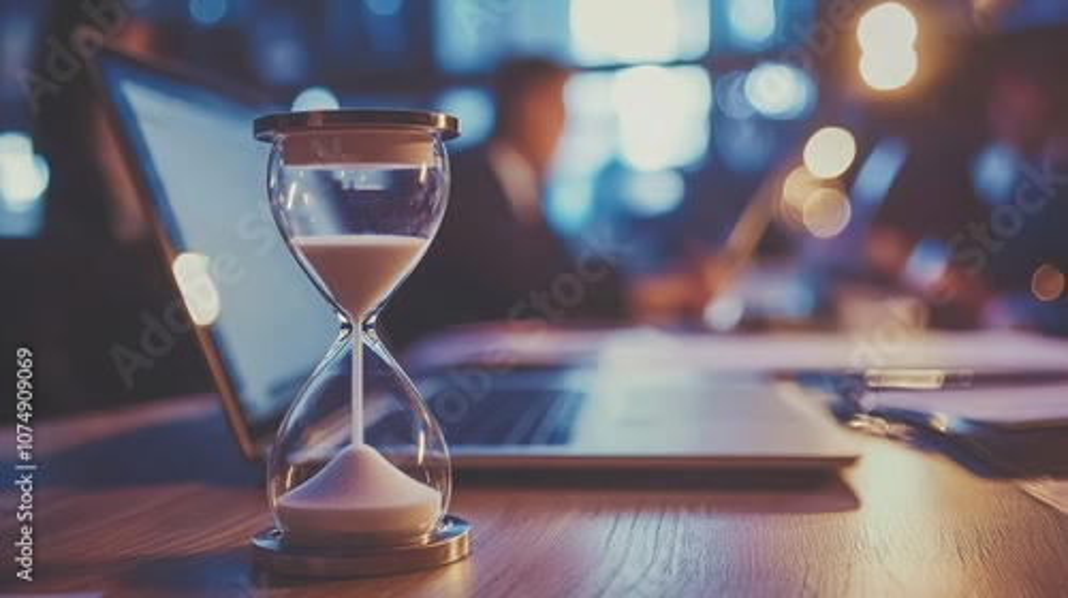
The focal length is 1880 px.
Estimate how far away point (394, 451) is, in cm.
72.6
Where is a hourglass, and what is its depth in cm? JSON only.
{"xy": [359, 387], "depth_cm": 70.9}
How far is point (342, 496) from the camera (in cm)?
69.3
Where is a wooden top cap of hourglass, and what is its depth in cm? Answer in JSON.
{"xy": [353, 122], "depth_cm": 68.3}
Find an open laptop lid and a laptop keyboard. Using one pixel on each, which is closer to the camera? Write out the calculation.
Open laptop lid: at (218, 235), depth ≈ 85.9 cm
Laptop keyboard: at (507, 408), depth ≈ 99.5 cm
Depths: 85.9 < 99.5
Answer: open laptop lid
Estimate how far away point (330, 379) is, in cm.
72.1
